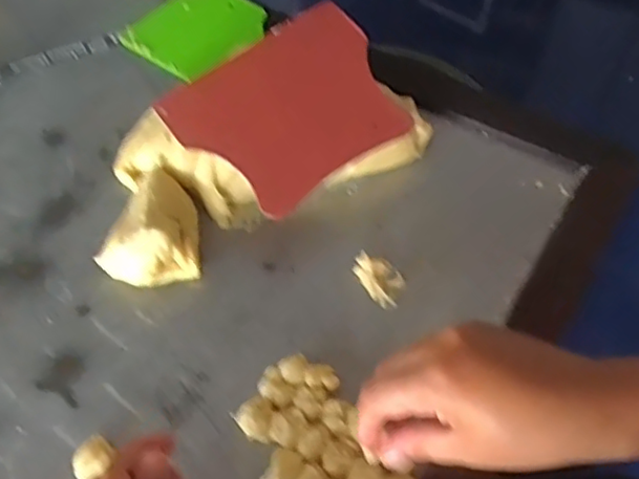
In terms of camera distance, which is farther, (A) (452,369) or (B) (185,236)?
(B) (185,236)

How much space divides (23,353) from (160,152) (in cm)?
18.2

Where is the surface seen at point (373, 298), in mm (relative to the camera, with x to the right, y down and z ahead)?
(39, 43, 485)

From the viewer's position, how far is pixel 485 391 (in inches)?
12.90

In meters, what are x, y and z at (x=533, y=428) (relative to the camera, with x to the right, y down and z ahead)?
(0.105, 0.093, 0.328)

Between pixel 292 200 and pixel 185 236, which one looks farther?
pixel 292 200

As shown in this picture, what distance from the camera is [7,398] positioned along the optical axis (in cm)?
44.3

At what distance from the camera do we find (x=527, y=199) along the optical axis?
0.531 m

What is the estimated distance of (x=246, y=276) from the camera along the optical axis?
1.647 ft

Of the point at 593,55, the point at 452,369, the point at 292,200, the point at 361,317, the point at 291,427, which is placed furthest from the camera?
the point at 593,55

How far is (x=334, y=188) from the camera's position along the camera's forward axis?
53.7cm

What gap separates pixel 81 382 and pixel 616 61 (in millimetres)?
1870

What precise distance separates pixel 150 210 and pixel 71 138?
5.11 inches

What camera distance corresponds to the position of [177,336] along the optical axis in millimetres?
477

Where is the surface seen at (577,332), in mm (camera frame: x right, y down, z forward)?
(579, 209, 1495)

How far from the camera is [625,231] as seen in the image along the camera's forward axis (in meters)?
1.409

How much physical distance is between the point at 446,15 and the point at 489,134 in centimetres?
224.9

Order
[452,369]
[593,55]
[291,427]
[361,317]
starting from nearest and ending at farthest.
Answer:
[452,369] → [291,427] → [361,317] → [593,55]

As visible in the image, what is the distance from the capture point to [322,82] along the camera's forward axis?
0.550 metres

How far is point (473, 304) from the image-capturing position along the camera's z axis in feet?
1.582

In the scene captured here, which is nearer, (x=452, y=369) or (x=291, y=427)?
(x=452, y=369)

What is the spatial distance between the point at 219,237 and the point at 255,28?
0.229 meters

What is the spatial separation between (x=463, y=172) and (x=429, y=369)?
255 millimetres
